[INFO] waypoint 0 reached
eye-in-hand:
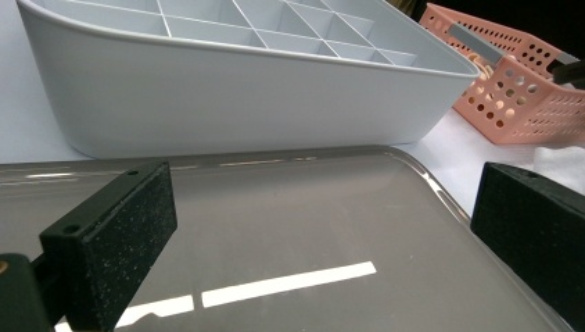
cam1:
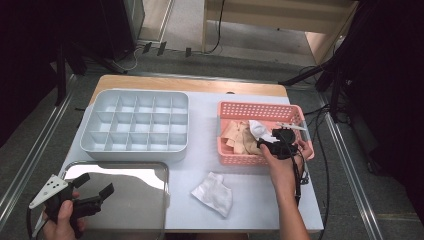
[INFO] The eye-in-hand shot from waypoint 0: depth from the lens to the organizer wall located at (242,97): 163mm
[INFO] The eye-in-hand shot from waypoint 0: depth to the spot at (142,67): 130mm
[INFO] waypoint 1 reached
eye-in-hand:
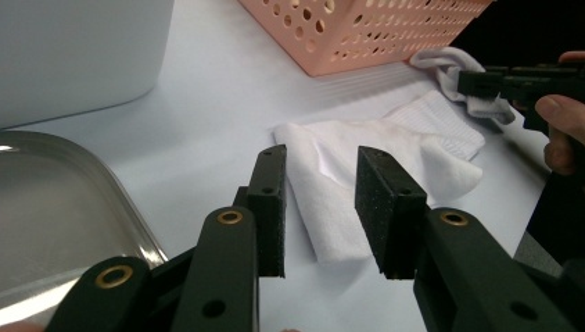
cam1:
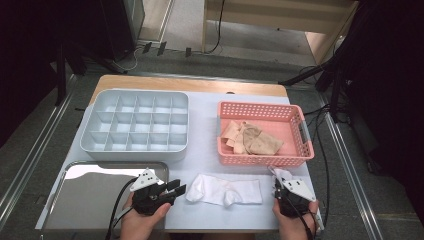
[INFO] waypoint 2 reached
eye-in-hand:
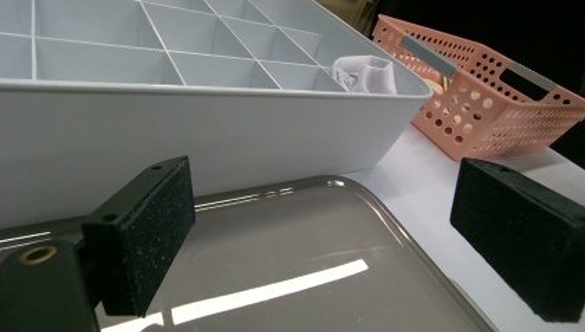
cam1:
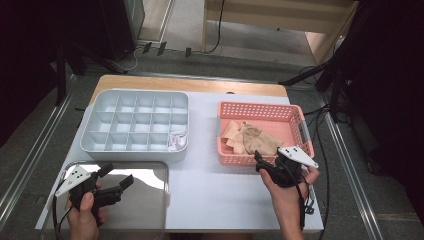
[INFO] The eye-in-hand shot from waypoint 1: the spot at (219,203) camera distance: 144mm
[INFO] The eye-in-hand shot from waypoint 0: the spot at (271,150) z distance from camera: 209mm
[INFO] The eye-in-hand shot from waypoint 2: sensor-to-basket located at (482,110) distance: 300mm
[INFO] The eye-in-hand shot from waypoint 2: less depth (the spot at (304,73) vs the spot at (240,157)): The spot at (240,157)
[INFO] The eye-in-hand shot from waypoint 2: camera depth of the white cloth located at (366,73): 246mm
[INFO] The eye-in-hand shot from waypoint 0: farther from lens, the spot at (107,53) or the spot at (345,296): The spot at (345,296)
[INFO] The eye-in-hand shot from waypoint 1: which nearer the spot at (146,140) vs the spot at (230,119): The spot at (146,140)
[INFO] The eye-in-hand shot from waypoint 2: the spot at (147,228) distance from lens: 70mm
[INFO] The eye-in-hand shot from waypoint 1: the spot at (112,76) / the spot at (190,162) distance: 51mm
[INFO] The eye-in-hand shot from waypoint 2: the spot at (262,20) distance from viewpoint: 314mm
